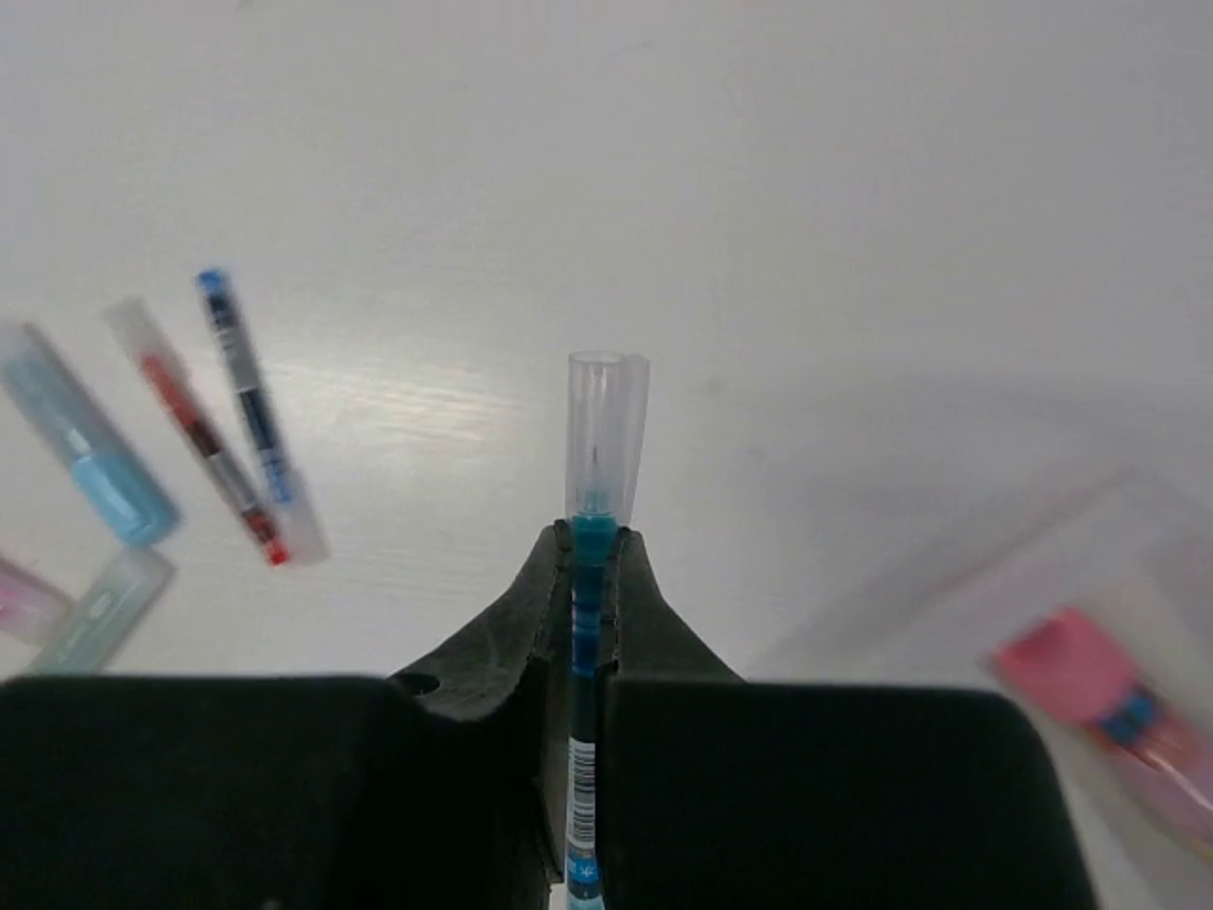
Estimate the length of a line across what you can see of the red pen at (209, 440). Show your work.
True size: about 14.0 cm
Opposite edges: (119, 304), (287, 557)
Apparent size = sqrt((287 - 119)^2 + (557 - 304)^2) = 304 px
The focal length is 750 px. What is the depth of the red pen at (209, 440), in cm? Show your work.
Depth = focal length * true size / apparent size = 750 * 14.0 / 304 = 34.5 cm
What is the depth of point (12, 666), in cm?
34.9
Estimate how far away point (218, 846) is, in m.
0.029
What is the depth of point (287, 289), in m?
0.341
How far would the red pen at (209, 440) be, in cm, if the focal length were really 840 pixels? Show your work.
Depth = focal length * true size / apparent size = 840 * 14.0 / 304 = 38.7 cm
